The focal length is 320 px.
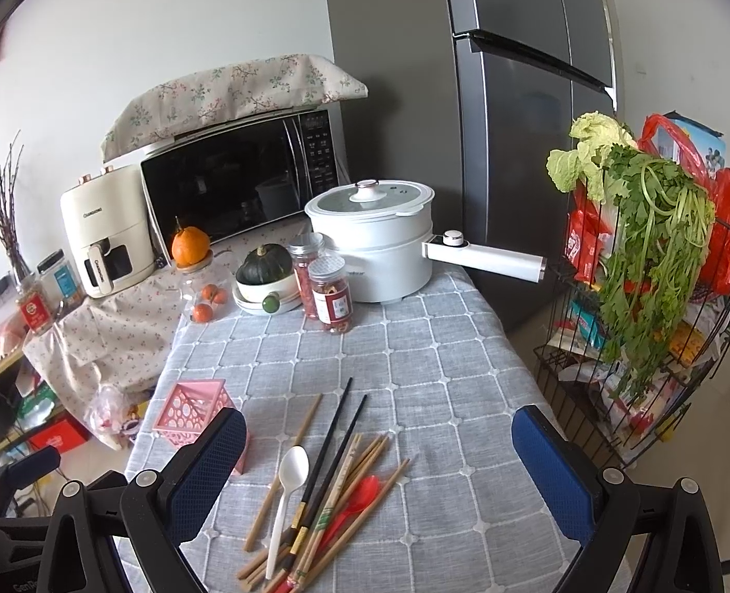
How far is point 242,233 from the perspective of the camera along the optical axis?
717 millimetres

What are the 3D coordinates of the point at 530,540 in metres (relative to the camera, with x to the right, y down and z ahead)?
(0.154, 0.227, 0.203)

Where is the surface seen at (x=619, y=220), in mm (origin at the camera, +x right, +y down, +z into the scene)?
(308, -100, 290)

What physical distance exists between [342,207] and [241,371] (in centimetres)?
32.2

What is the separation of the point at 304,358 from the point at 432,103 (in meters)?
0.602

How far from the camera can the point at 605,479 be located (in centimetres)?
5.4

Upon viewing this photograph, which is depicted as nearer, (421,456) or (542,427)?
(542,427)

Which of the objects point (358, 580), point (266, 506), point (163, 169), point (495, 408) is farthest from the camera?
point (163, 169)

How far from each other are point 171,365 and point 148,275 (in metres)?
0.313

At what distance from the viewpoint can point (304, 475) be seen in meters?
0.311

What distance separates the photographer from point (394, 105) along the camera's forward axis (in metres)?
0.724

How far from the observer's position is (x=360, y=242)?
505mm

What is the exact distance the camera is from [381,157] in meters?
0.871

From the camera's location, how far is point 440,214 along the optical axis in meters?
0.755

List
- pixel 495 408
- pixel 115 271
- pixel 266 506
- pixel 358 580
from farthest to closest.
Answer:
pixel 115 271, pixel 495 408, pixel 266 506, pixel 358 580

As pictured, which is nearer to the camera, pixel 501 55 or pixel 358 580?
pixel 358 580

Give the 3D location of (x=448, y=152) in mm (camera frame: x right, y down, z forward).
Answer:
(181, -325, 647)

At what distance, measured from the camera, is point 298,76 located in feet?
1.882

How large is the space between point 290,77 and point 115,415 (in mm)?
879

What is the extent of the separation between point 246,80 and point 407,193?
16.75 inches

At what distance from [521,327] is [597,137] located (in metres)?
0.729

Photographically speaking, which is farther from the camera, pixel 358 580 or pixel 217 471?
pixel 358 580

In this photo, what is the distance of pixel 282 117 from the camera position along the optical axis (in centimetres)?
62.2
